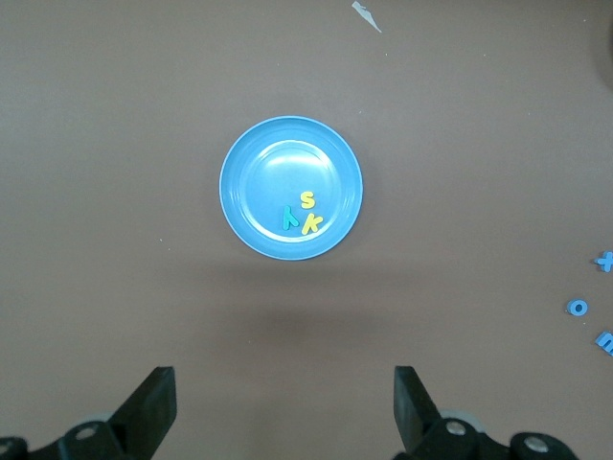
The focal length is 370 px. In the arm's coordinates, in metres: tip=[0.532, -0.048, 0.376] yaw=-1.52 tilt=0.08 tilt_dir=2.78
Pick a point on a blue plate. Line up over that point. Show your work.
Blue plate: pixel (290, 179)
Where the gripper would land: (310, 236)
Error right in the picture ≈ -0.027 m
Error up in the picture ≈ 0.081 m
Picture right, in the arm's axes = (cos(yaw), sin(yaw)) = (cos(-1.52), sin(-1.52)) = (0.051, -0.999)
Picture up, in the arm's axes = (-sin(yaw), cos(yaw)) = (0.999, 0.051)
Move = error right · picture right + error up · picture up = -0.027 · (0.051, -0.999) + 0.081 · (0.999, 0.051) = (0.080, 0.031) m
Goal = tip + move = (0.532, -0.048) + (0.080, 0.031) = (0.612, -0.017) m
Length of the move = √(0.080² + 0.031²) = 0.086 m
Lined up to begin with (within 0.02 m)? 0.086 ≥ 0.02, so no
